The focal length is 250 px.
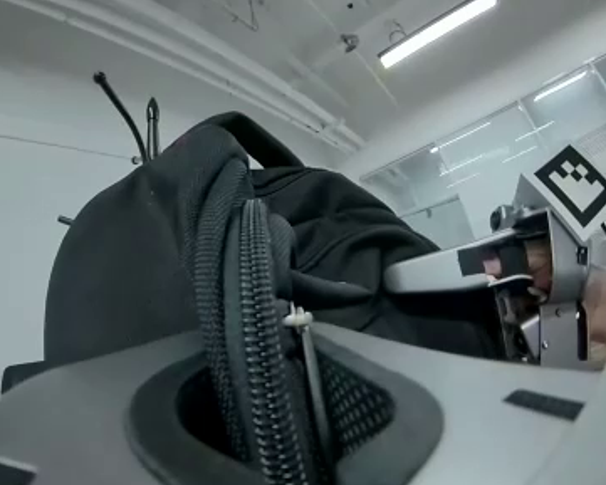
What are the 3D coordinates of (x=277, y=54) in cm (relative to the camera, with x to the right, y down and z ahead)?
(-23.0, -202.3, 225.8)

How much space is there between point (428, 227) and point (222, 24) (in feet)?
11.140

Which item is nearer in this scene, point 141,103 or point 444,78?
point 141,103

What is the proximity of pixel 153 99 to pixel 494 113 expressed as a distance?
340.9cm

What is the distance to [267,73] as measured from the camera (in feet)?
5.300

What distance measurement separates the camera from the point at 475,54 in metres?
2.299

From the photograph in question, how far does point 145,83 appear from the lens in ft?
4.634

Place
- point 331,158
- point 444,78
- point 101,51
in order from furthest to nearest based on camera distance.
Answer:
point 331,158 → point 444,78 → point 101,51

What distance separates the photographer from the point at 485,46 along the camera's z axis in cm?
219.6

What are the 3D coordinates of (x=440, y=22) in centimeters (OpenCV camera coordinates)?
(121.4, -173.6, 150.7)

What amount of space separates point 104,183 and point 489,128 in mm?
3688

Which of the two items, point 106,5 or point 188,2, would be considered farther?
point 188,2

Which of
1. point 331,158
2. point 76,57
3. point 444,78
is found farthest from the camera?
point 331,158

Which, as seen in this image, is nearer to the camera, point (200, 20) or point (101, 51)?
point (101, 51)

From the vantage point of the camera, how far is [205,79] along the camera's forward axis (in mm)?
1440

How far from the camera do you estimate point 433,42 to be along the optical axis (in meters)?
2.468

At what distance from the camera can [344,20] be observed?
85.65 inches

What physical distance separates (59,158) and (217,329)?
4.991 feet

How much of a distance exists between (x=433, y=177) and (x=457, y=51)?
1.656m

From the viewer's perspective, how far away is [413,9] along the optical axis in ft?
6.453

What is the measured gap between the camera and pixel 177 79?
5.486 ft

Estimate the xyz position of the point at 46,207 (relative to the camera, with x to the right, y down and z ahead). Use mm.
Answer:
(-1187, -114, 827)

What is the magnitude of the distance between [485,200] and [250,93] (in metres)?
2.763
